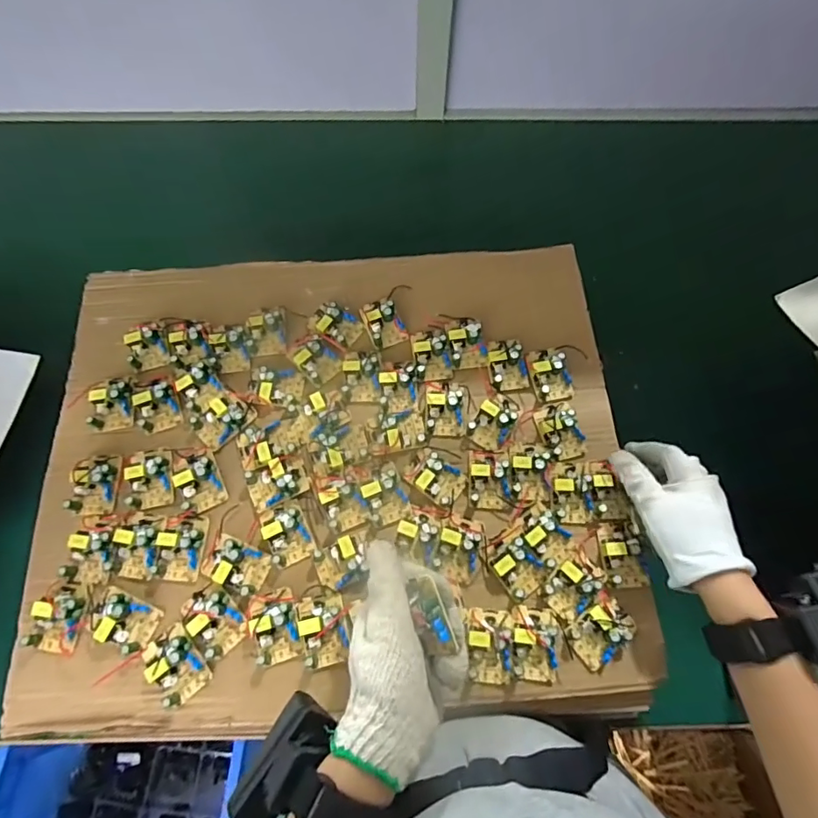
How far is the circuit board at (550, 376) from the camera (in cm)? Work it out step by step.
Opposite edges: (543, 350), (557, 401)
Actual size ≈ 5.0 cm
Size in pixels = √((557 − 543)² + (401 − 350)²) = 53 px
Focal length ≈ 500 px
Depth = focal length × actual size ÷ size in pixels = 500 × 5.0 ÷ 53 = 47.2 cm
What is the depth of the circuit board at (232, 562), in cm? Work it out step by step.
Opposite edges: (211, 551), (263, 583)
Actual size ≈ 5.0 cm
Size in pixels = √((263 − 211)² + (583 − 551)²) = 61 px
Depth = focal length × actual size ÷ size in pixels = 500 × 5.0 ÷ 61 = 41.0 cm
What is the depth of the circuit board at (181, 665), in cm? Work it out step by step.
Opposite edges: (154, 639), (194, 696)
Actual size ≈ 5.2 cm
Size in pixels = √((194 − 154)² + (696 − 639)²) = 70 px
Depth = focal length × actual size ÷ size in pixels = 500 × 5.2 ÷ 70 = 37.1 cm
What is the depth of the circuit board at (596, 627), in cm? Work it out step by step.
Opposite edges: (625, 609), (577, 658)
Actual size ≈ 5.3 cm
Size in pixels = √((625 − 577)² + (658 − 609)²) = 69 px
Depth = focal length × actual size ÷ size in pixels = 500 × 5.3 ÷ 69 = 38.4 cm
